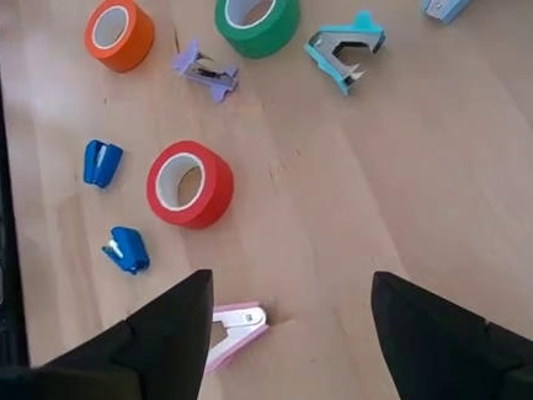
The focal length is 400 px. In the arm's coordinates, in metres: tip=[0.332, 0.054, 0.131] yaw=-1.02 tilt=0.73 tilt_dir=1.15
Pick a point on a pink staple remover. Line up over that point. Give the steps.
Pink staple remover: pixel (243, 318)
Spot straight below the gripper: (389, 299)
Gap right in the image ≈ -0.090 m
Gap up in the image ≈ -0.011 m
Image right, in the arm's axes = (cos(yaw), sin(yaw)) = (cos(-1.02), sin(-1.02)) = (0.523, -0.852)
Image up, in the arm's axes = (-sin(yaw), cos(yaw)) = (0.852, 0.523)
Move = gap right * image right + gap up * image up = -0.090 * (0.523, -0.852) + (-0.011) * (0.852, 0.523) = (-0.056, 0.071) m
New position = tip + move = (0.332, 0.054) + (-0.056, 0.071) = (0.276, 0.125) m
Length of the move = sqrt((-0.056)^2 + 0.071^2) = 0.090 m
Already lined up (within 0.02 m)? 0.090 >= 0.02, so no
